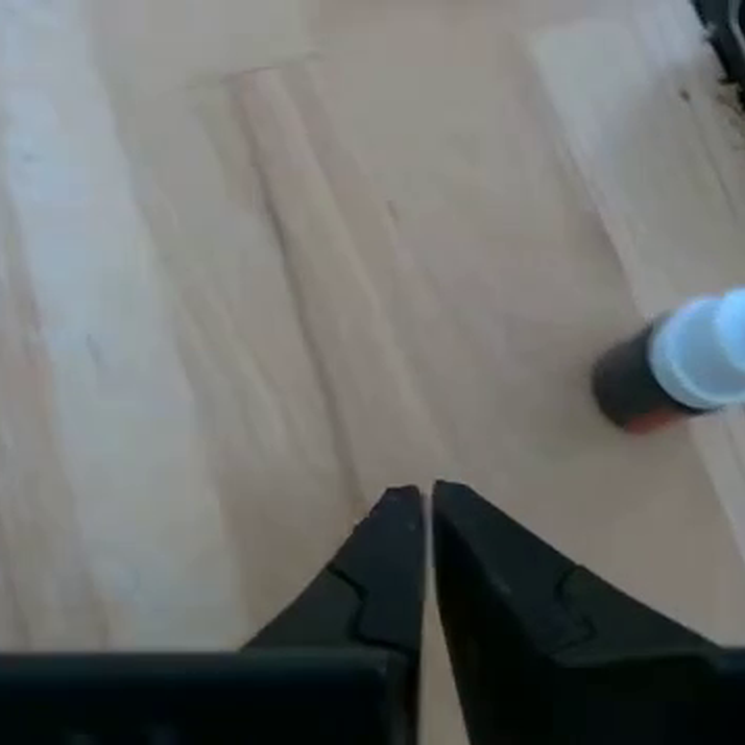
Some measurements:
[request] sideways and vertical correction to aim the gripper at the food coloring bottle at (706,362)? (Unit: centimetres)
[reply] right by 4.2 centimetres, then up by 2.4 centimetres
